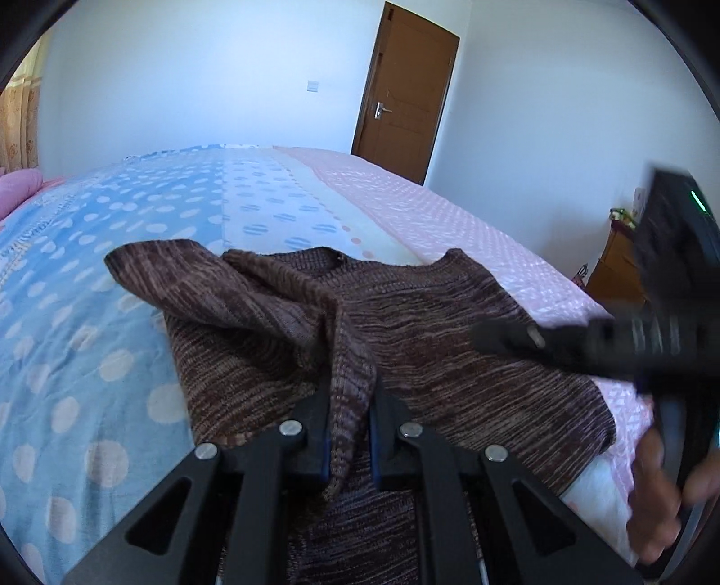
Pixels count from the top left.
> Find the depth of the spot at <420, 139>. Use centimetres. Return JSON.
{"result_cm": 222.9}
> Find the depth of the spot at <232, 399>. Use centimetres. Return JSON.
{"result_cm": 12.2}
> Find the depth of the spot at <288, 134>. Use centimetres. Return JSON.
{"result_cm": 177.6}
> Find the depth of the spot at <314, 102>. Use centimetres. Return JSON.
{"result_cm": 168.8}
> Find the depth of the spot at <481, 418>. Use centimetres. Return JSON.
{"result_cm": 14.8}
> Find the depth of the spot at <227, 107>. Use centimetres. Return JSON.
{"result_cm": 143.5}
